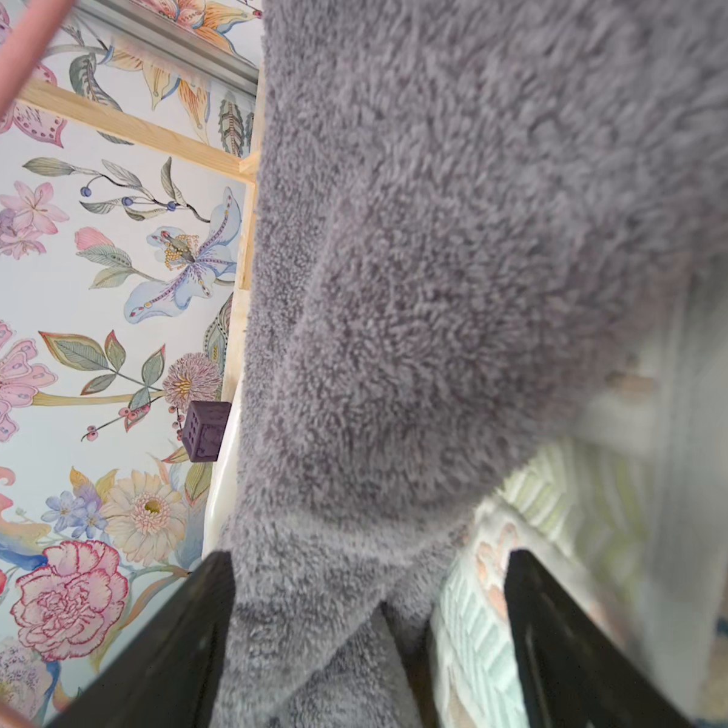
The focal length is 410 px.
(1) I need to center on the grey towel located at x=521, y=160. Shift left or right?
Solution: Right.
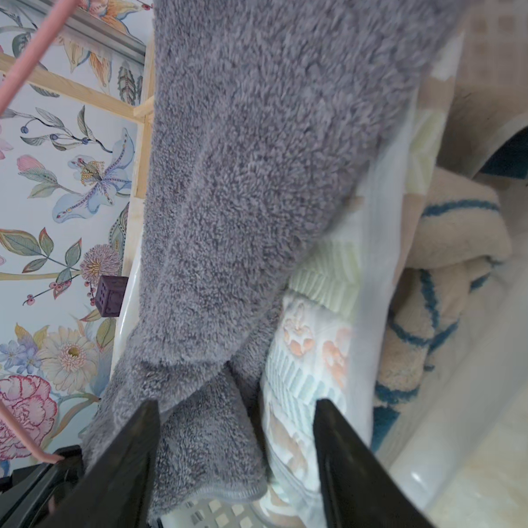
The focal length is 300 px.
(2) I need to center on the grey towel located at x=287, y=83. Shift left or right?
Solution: Right.
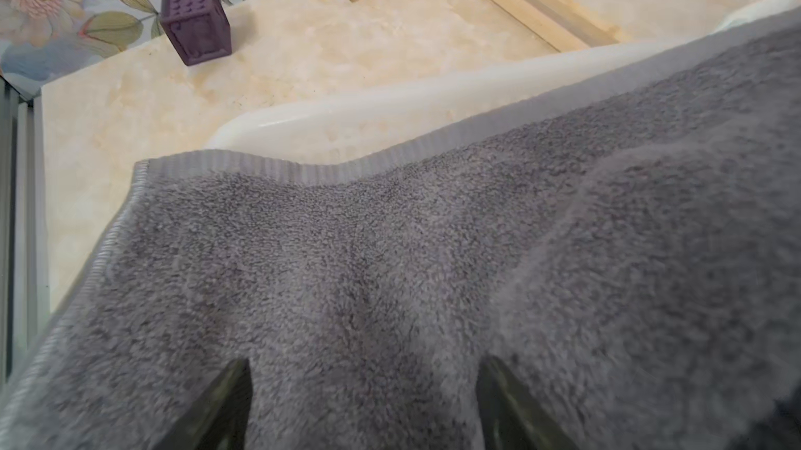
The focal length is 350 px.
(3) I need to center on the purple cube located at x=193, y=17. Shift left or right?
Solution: Left.
